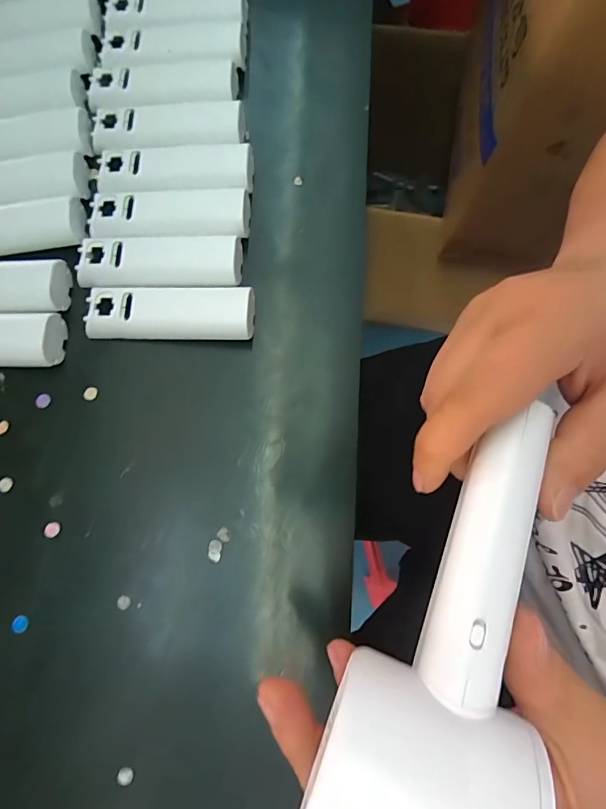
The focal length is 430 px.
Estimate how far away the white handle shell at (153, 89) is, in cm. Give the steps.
Edges: (87, 91), (238, 80)
Physical span ≈ 10.8 cm
Span in pixels = √((238 - 87)² + (91 - 80)²) = 151 px
Distance from the camera = focal length · physical span / span in pixels = 430 · 10.8 / 151 = 30.8 cm
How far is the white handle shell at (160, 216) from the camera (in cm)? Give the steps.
Edges: (90, 215), (250, 214)
Physical span ≈ 10.5 cm
Span in pixels = √((250 - 90)² + (215 - 214)²) = 160 px
Distance from the camera = focal length · physical span / span in pixels = 430 · 10.5 / 160 = 28.2 cm
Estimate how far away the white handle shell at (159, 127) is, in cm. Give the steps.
Edges: (92, 132), (244, 121)
Physical span ≈ 10.7 cm
Span in pixels = √((244 - 92)² + (132 - 121)²) = 152 px
Distance from the camera = focal length · physical span / span in pixels = 430 · 10.7 / 152 = 30.3 cm
